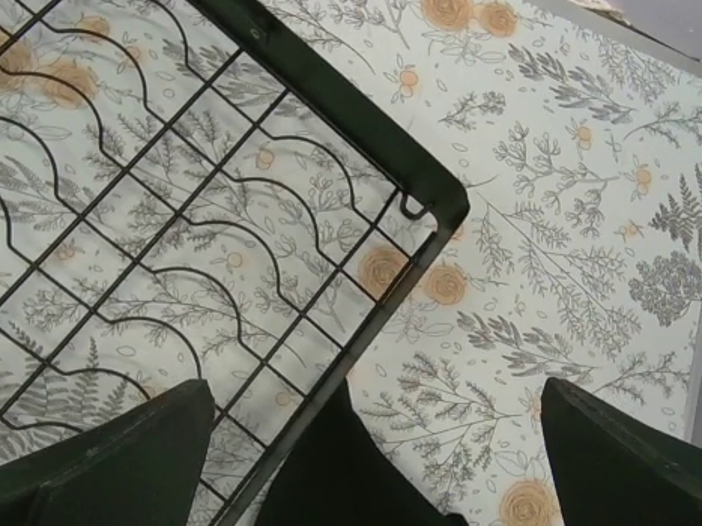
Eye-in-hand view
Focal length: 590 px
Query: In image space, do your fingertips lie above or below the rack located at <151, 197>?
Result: In the photo, the fingertips are below the rack located at <151, 197>.
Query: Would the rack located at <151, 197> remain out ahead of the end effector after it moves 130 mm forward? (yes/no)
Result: Yes
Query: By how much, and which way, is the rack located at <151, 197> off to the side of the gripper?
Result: Just about 137 mm to the left.
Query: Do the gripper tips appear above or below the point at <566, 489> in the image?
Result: The gripper tips appear above the point at <566, 489> in the image.
